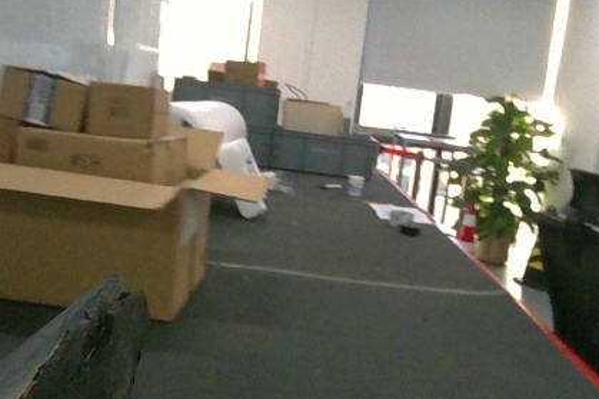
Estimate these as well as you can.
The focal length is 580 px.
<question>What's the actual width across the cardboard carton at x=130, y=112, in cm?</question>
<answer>Just about 9.6 centimeters.</answer>
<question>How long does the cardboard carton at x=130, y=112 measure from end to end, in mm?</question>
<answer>Estimated 144 millimeters.</answer>
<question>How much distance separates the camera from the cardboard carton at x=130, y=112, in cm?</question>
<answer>Roughly 107.7 centimeters from the viewpoint.</answer>
